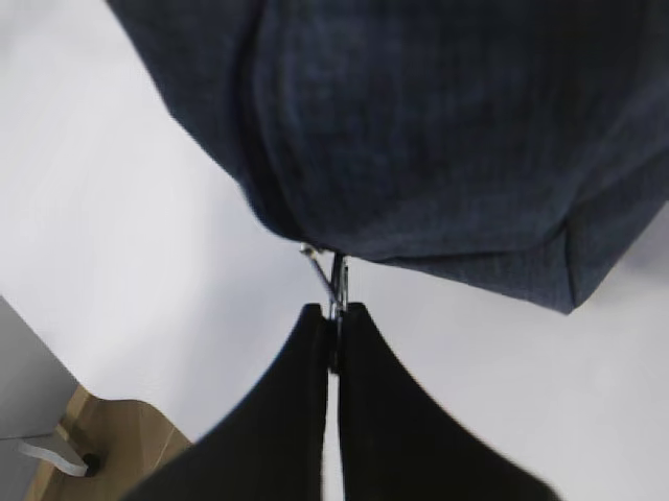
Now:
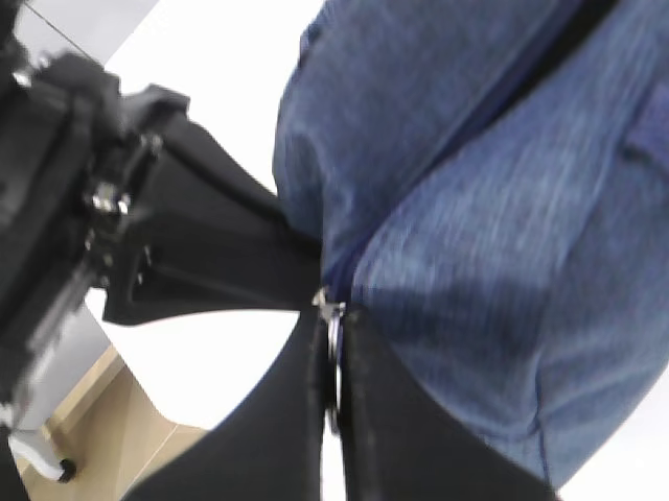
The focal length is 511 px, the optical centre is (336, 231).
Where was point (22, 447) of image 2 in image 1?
[40, 451]
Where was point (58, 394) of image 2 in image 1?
[63, 394]
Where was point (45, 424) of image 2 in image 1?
[60, 423]
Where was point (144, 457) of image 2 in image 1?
[163, 433]
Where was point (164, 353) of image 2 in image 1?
[66, 329]
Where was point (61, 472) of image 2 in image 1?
[85, 467]
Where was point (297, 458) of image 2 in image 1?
on the gripper
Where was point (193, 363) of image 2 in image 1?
[97, 332]
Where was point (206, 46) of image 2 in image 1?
out of view
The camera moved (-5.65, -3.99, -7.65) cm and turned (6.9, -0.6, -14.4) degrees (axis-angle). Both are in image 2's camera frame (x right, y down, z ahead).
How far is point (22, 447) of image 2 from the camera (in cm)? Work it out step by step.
Match in image 1: (40, 451)
Lens distortion: small
Without the rotation = (40, 451) rotated by (-6.9, 0.6, 14.4) degrees = (-23, 440)
Disparity in x = -23 - 22 = -45 px
Pixels from centre = -23 - 336 = -359 px
Depth = (focal length · move right - pixels from centre · move ahead) / disparity = (511 · (-5.65) - (-359) · (-7.65)) / (-45) = (-2887.15 - 2746.35) / (-45) = -5633.5 / (-45) = 125.2 cm
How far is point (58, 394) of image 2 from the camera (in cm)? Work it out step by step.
Match in image 1: (63, 394)
Lens distortion: small
Without the rotation = (63, 394) rotated by (-6.9, 0.6, 14.4) degrees = (19, 386)
Disparity in x = 19 - 58 = -39 px
Pixels from centre = 19 - 336 = -317 px
Depth = (focal length · move right - pixels from centre · move ahead) / disparity = (511 · (-5.65) - (-317) · (-7.65)) / (-39) = (-2887.15 - 2425.05) / (-39) = -5312.2 / (-39) = 136.2 cm
